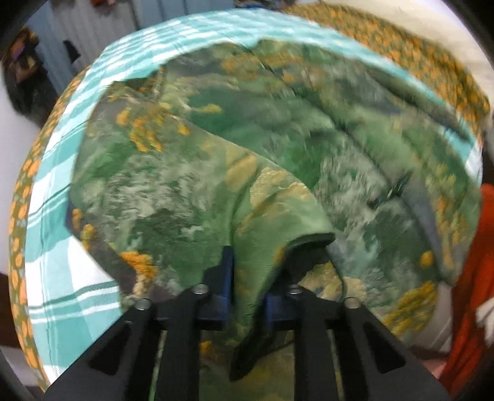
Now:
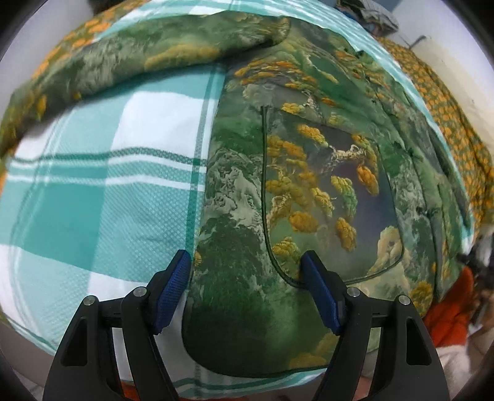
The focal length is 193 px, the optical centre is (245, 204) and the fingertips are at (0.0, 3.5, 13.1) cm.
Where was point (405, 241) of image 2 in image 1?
[350, 268]
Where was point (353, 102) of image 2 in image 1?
[239, 123]
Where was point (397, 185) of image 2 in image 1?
[321, 197]
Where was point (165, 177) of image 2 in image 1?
[104, 303]
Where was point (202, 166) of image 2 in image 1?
[115, 286]
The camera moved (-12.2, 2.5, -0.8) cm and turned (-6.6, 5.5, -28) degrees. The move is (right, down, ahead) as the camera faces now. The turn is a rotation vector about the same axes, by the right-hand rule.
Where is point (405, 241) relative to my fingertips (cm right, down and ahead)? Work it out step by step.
Match in image 1: (350, 268)
Lens distortion: too large to triangulate
Depth by eye ≈ 14.2 cm
Right of the camera ≈ 16.2 cm
Down from the camera ≈ 3.7 cm
From the fingertips = (right, down, depth) − fingertips = (16.2, 3.7, 14.2) − (0.0, 3.5, 13.1) = (16.2, 0.2, 1.1) cm
Is that point where the fingertips would close? no
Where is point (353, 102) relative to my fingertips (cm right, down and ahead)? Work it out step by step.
Match in image 1: (239, 123)
Lens distortion: too large to triangulate
Depth by eye ≈ 20.6 cm
Right of the camera ≈ 14.8 cm
Down from the camera ≈ -14.0 cm
From the fingertips = (right, down, depth) − fingertips = (14.8, -14.0, 20.6) − (0.0, 3.5, 13.1) = (14.8, -17.5, 7.5) cm
Is that point where the fingertips would close? no
